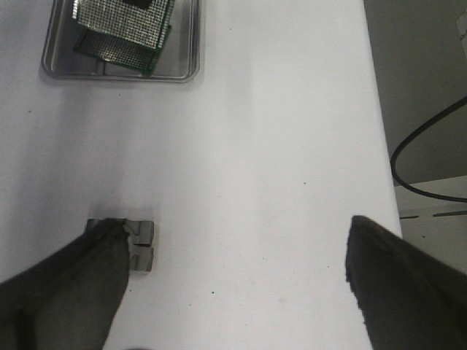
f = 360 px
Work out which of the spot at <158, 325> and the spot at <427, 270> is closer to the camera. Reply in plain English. When the spot at <158, 325> and the spot at <427, 270> are compared by distance to the camera, the closer is the spot at <427, 270>.
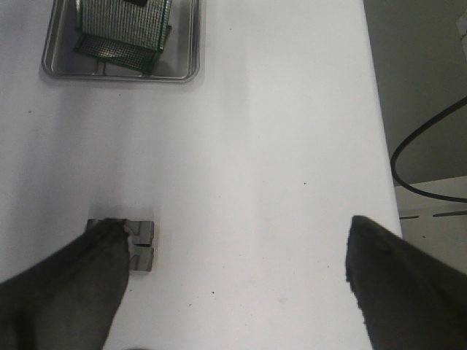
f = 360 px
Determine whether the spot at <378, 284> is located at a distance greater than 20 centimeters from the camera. no
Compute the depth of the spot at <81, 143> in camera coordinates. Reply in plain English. Relative to the camera, the spot at <81, 143> sits at a depth of 31.8 centimeters.
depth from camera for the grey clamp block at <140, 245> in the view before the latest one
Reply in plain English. The distance between the lens and the grey clamp block at <140, 245> in the view before the latest one is 28.3 centimeters.
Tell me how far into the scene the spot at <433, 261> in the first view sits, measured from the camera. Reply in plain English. The spot at <433, 261> in the first view sits 8.2 centimeters from the camera.
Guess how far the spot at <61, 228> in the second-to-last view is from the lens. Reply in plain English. From the look of it, the spot at <61, 228> in the second-to-last view is 29.4 centimeters from the camera.
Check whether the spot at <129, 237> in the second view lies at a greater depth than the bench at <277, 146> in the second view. no
